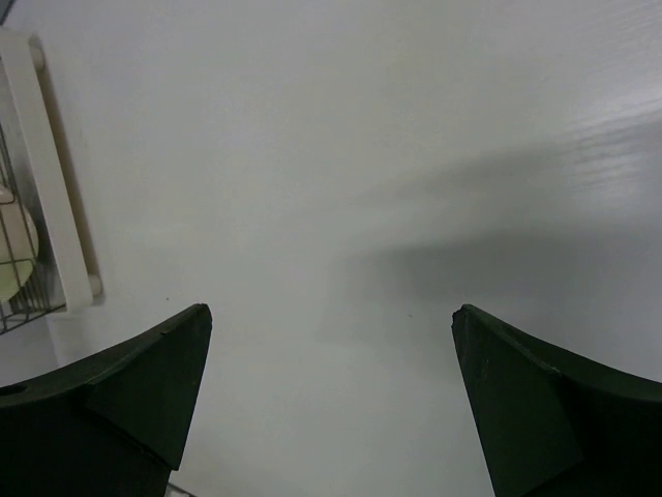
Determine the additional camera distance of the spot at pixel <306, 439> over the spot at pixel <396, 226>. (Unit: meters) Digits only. 0.099
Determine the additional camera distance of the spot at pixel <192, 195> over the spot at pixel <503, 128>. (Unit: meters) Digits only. 0.187
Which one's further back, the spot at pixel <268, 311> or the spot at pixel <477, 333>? spot at pixel <268, 311>
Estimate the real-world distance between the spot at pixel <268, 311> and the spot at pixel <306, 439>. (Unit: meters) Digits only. 0.117
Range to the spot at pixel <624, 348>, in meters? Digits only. 0.193
